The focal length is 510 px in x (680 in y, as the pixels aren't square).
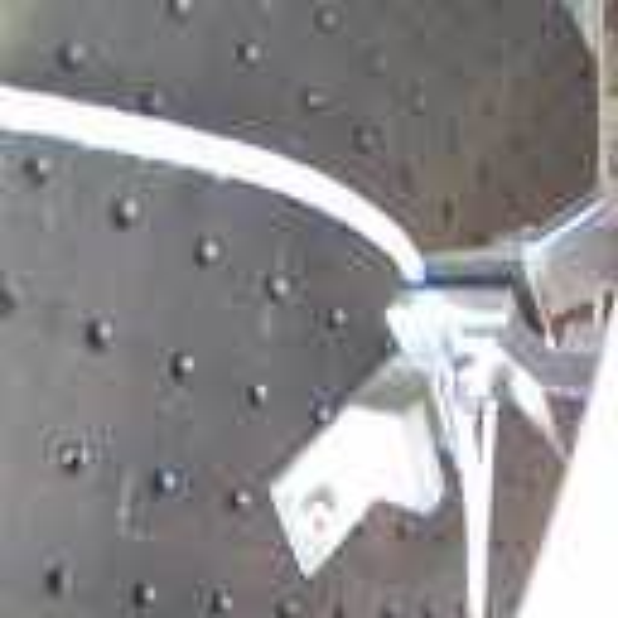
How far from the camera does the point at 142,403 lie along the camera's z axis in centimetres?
12.9

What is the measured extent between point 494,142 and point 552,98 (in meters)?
0.077

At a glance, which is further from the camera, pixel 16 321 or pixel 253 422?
pixel 253 422

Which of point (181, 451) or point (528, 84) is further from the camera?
point (528, 84)

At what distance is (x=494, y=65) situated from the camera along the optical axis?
9.15 inches

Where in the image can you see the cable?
(205,152)

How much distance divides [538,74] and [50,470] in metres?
0.276

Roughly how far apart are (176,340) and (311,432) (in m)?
0.051

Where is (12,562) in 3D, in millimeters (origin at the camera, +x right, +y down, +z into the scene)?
(-72, 46, 108)

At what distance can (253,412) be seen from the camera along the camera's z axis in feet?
0.490

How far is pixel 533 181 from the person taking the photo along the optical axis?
251 mm

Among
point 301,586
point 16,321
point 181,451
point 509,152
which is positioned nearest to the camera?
point 16,321

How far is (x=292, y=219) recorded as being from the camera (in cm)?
15.8

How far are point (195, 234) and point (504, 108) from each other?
17.3 cm

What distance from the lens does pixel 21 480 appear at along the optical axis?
0.110m

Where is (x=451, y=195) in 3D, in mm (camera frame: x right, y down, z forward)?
(61, -37, 207)

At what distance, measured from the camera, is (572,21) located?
0.296 meters

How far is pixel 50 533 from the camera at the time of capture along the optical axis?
0.373ft
